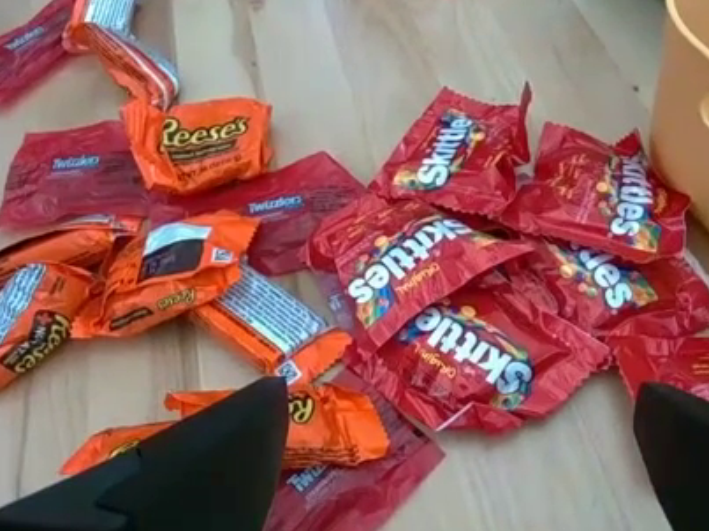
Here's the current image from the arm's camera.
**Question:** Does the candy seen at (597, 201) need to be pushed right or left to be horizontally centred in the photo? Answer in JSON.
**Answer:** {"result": "left"}

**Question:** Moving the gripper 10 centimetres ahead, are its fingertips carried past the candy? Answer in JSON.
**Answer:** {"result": false}

